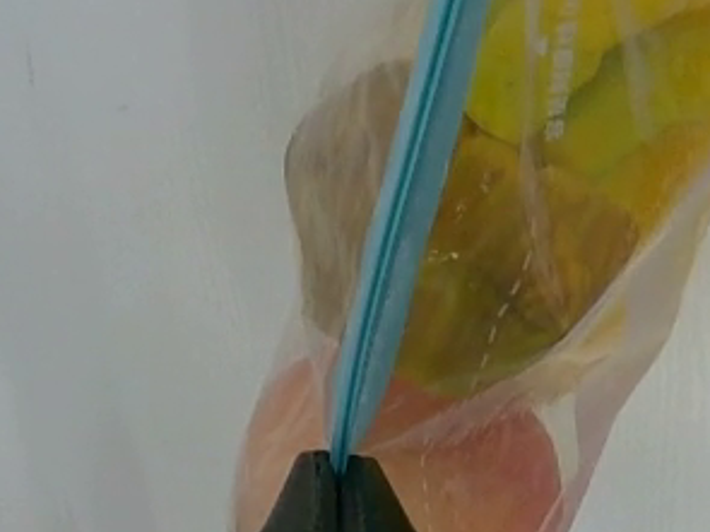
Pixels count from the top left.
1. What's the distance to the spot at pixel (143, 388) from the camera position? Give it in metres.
~0.441 metres
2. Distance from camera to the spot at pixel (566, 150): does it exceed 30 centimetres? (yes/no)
no
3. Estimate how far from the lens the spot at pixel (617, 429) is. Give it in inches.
~13.6 inches
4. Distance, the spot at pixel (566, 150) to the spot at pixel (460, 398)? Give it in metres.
~0.076 metres
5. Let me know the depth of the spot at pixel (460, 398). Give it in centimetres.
~18.8 centimetres
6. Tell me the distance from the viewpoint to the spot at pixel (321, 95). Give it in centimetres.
~34.7 centimetres
